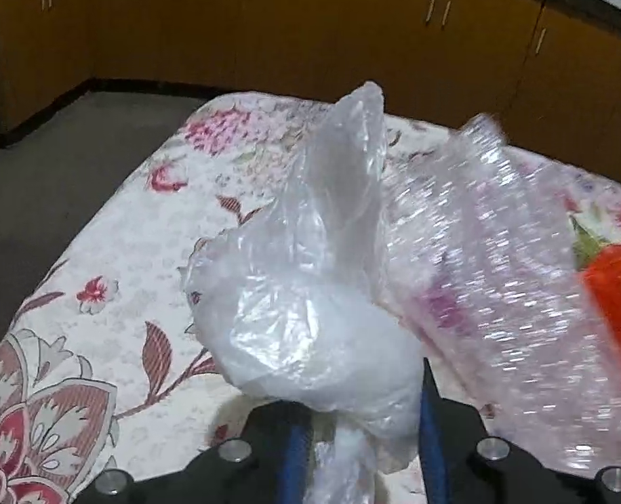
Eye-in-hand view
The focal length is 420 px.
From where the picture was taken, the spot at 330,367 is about 9.5cm away.
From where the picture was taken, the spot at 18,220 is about 102.7cm away.
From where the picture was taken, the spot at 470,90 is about 145.9cm away.
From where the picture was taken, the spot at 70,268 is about 23.2cm away.
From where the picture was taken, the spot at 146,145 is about 137.1cm away.
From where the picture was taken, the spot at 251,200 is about 30.5cm away.
